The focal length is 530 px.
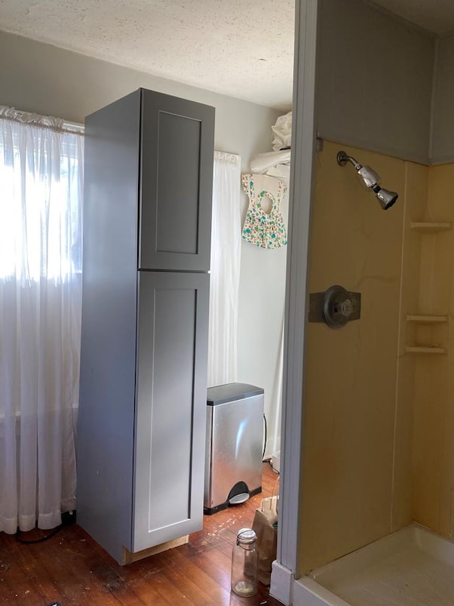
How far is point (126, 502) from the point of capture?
233 centimetres

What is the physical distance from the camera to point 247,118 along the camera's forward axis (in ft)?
11.5

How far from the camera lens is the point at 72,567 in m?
2.33

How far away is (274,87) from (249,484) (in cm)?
236

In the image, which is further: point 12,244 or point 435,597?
point 12,244

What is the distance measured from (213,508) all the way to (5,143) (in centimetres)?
214

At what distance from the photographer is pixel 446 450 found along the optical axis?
8.16 feet

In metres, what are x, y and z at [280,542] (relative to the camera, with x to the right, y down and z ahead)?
(0.22, 0.97, 2.18)

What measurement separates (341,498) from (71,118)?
224 cm

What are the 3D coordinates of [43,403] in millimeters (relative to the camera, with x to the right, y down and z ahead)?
(-908, 496, 2634)

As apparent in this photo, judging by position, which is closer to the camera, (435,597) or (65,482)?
(435,597)

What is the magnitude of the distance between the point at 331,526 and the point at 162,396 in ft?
2.95

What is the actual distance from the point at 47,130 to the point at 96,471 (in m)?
1.67

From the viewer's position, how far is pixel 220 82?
3.16m

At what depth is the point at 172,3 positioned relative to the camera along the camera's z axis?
7.20ft

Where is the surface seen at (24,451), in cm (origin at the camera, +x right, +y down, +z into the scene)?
(-99, 72, 260)

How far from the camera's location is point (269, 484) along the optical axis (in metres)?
3.35

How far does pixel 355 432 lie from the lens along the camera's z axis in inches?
90.6

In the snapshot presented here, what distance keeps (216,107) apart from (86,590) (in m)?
2.73

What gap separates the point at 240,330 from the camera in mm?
3583

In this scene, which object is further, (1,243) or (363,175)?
(1,243)
